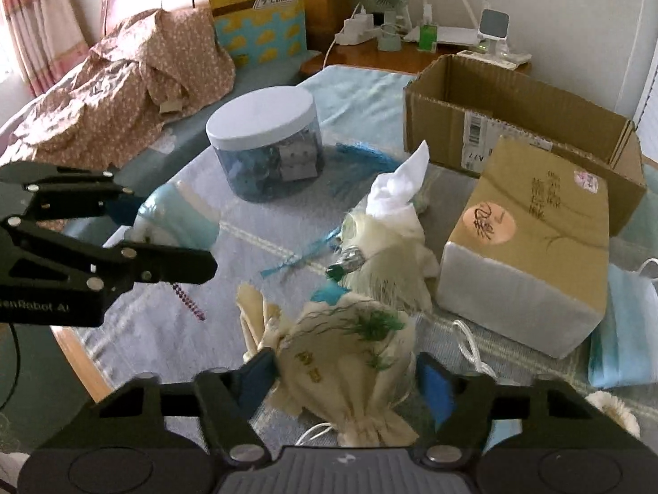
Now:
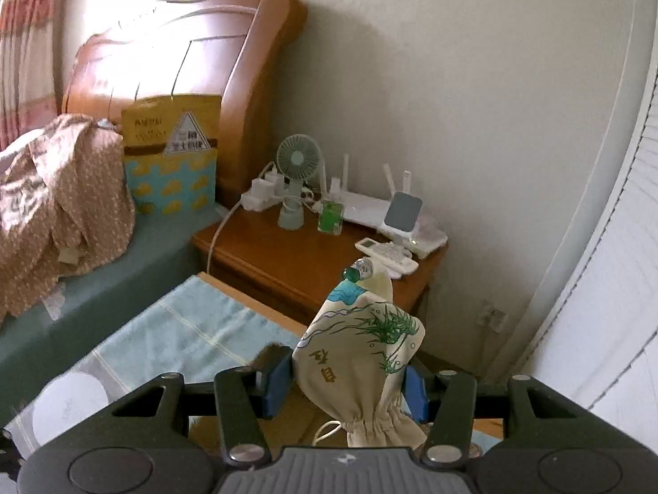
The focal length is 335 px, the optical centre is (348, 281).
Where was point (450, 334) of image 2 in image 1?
hidden
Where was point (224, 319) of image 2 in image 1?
[374, 80]
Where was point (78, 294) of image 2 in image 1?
[189, 129]
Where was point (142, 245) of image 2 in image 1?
[248, 83]
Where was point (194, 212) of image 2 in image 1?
[290, 56]
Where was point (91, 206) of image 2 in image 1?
[186, 64]
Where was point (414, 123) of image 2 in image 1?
out of view
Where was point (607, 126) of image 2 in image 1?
out of view
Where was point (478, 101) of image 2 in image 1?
out of view
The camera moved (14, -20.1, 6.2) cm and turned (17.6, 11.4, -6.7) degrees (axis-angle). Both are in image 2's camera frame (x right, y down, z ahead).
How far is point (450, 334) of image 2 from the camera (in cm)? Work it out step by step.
Same point in image 1: hidden, so can't triangulate
Depth ≈ 99.1 cm
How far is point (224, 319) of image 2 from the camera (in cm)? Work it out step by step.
Same point in image 1: (374, 80)
Lens distortion: too large to triangulate
Depth ≈ 43.1 cm
